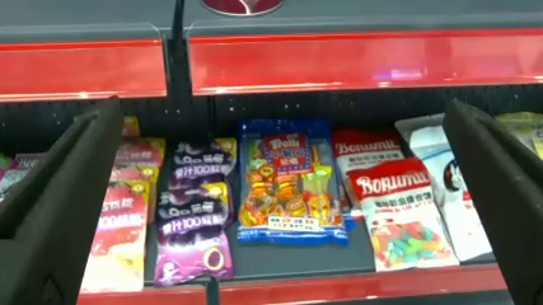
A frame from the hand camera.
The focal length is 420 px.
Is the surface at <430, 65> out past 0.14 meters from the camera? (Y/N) Y
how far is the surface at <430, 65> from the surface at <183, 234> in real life approximately 0.424 meters
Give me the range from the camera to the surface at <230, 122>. approximately 0.732 meters
